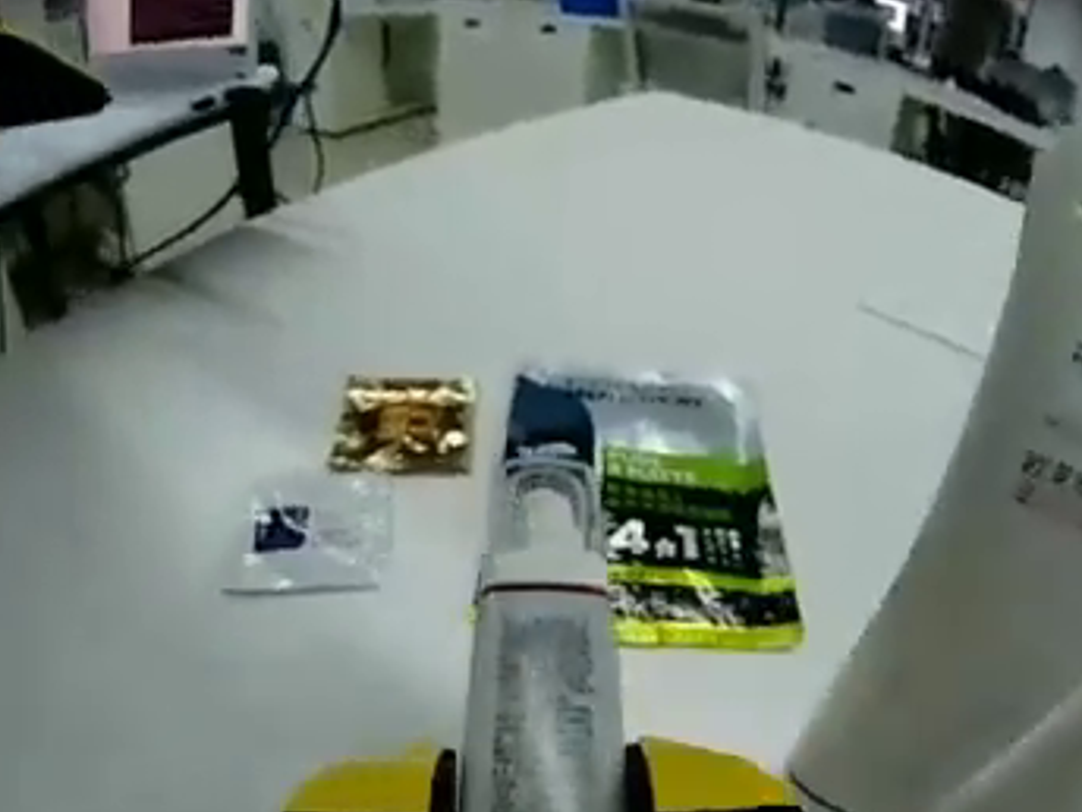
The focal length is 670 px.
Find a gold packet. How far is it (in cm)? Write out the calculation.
Pixel: (404, 426)
Edges: (339, 423), (474, 427)
Size in pixels = sqrt((474 - 339)**2 + (427 - 423)**2) = 135 px
Real size ~ 6.5 cm
Depth = focal length * real size / size in pixels = 670 * 6.5 / 135 = 32.3 cm
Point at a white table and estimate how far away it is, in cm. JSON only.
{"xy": [86, 612], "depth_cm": 21.5}
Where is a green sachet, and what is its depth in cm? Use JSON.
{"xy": [684, 524], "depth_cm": 26.2}
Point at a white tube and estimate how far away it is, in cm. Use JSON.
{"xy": [542, 785], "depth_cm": 9.8}
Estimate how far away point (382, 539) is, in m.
0.255
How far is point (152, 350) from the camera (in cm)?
35.3
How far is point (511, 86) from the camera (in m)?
2.414
